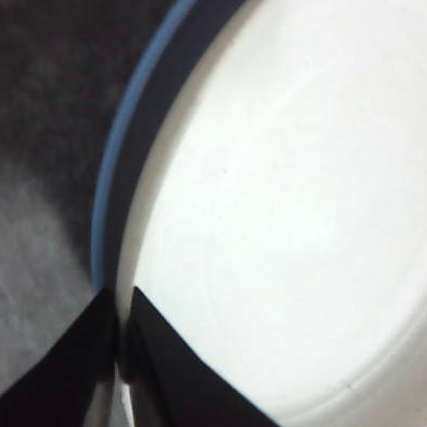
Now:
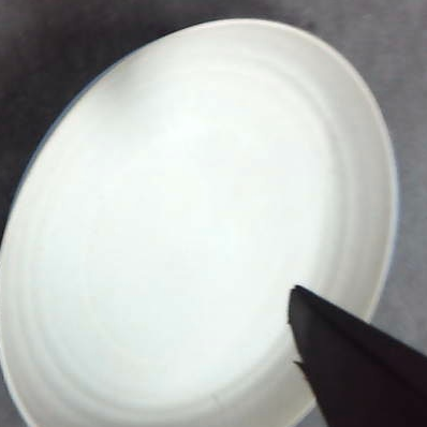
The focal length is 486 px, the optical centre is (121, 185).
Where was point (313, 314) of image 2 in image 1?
on the gripper
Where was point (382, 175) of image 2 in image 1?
out of view
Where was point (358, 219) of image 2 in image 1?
out of view
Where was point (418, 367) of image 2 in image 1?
on the gripper
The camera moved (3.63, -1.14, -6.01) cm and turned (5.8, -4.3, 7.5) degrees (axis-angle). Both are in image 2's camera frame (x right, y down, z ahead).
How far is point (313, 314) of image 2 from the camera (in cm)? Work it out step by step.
Match in image 1: it moves with the camera, so can't triangulate
Depth by eye: about 10.7 cm
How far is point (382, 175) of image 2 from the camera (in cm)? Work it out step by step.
Match in image 1: out of view, so can't triangulate
Depth by eye: about 24.6 cm
